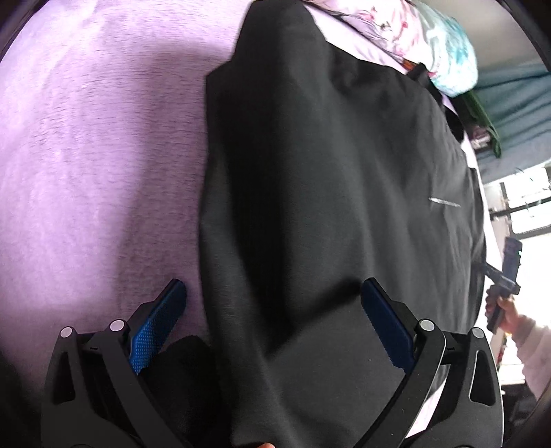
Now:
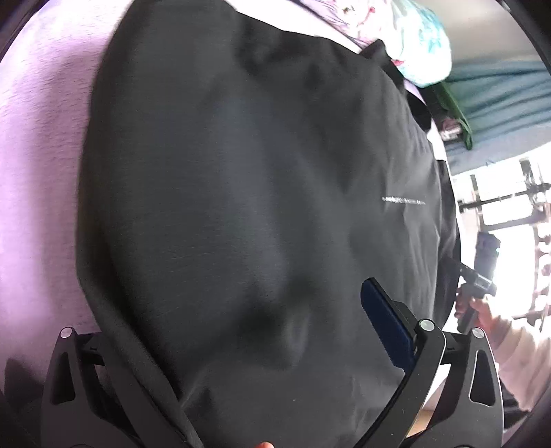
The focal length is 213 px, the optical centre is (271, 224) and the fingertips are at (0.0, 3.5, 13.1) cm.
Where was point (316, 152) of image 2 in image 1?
[387, 159]
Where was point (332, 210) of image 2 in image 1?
[396, 204]
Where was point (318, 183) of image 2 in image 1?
[388, 184]
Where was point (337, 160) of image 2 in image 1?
[399, 165]
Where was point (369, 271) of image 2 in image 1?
[422, 258]
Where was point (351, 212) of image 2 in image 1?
[408, 207]
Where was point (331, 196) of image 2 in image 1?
[395, 194]
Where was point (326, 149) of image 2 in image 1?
[392, 156]
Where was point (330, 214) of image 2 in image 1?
[395, 207]
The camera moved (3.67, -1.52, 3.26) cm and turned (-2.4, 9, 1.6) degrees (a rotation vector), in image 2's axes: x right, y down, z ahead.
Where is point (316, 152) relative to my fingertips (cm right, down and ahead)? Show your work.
Match in image 1: (387, 159)
Lens distortion: too large to triangulate
Depth by eye: about 12.0 cm
Right of the camera: about 2.7 cm
Down from the camera: about -4.2 cm
Offset = (right, down, depth) - fingertips = (2.7, -4.2, 12.0) - (0.0, 3.5, 13.1) = (2.7, -7.7, -1.1) cm
Between the fingers? no
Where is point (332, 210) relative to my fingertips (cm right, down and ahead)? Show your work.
Match in image 1: (396, 204)
Lens distortion: too large to triangulate
Depth by eye: about 12.7 cm
Right of the camera = (x - centre x) * depth / focal length = (332 - 271) * 12.7 / 213 = 3.6 cm
Down from the camera = (y - centre y) * depth / focal length = (210 - 224) * 12.7 / 213 = -0.8 cm
Offset = (right, down, depth) - fingertips = (3.6, -0.8, 12.7) - (0.0, 3.5, 13.1) = (3.6, -4.3, -0.4) cm
Between the fingers? no
